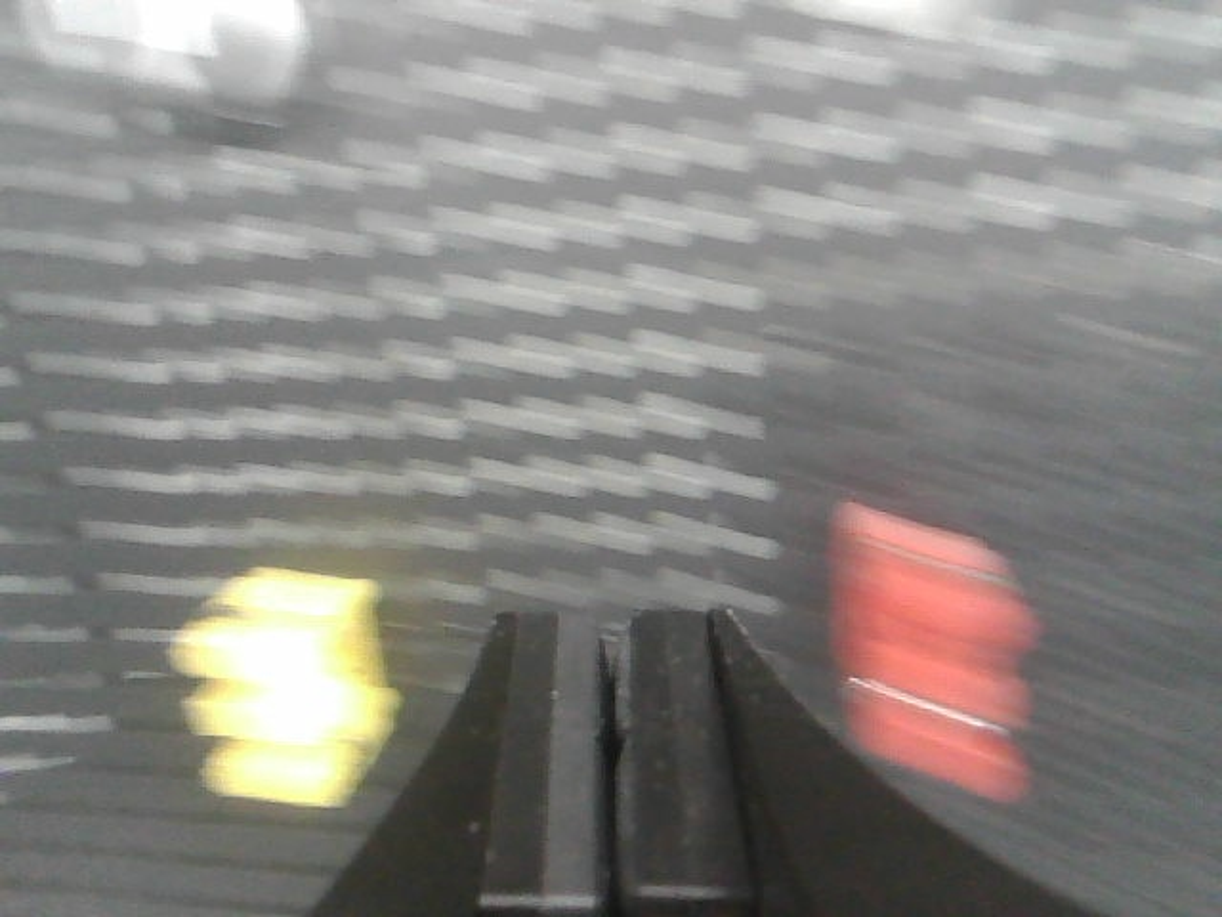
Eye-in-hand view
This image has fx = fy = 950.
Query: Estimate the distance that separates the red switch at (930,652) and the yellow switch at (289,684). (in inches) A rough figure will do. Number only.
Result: 6
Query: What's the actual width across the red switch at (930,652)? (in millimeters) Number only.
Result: 47
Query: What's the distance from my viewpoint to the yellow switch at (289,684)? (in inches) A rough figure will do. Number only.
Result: 9
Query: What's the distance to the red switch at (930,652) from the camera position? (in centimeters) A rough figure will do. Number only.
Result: 23
